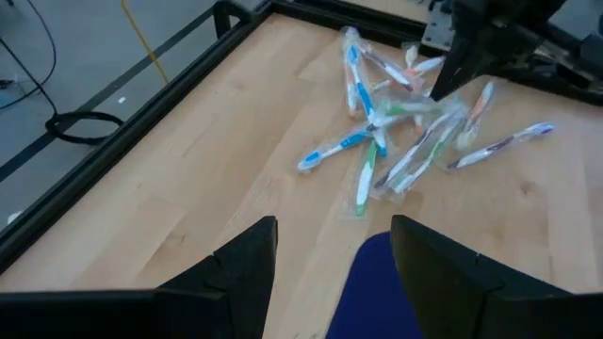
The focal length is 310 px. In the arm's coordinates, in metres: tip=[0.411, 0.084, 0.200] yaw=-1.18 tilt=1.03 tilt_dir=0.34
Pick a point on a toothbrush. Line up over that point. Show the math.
Toothbrush: at (539, 130)
Where the gripper would land: (298, 337)
Error right in the picture ~ 0.329 m
Error up in the picture ~ 0.252 m
Picture right, in the arm's axes = (cos(yaw), sin(yaw)) = (cos(-1.18), sin(-1.18)) = (0.381, -0.925)
Picture up, in the arm's axes = (-sin(yaw), cos(yaw)) = (0.925, 0.381)
Move = error right * picture right + error up * picture up = 0.329 * (0.381, -0.925) + 0.252 * (0.925, 0.381) = (0.358, -0.208) m
New position = tip + move = (0.411, 0.084) + (0.358, -0.208) = (0.769, -0.124) m
Length of the move = sqrt(0.358**2 + (-0.208)**2) = 0.414 m
Lined up to begin with (within 0.02 m)? 0.414 >= 0.02, so no
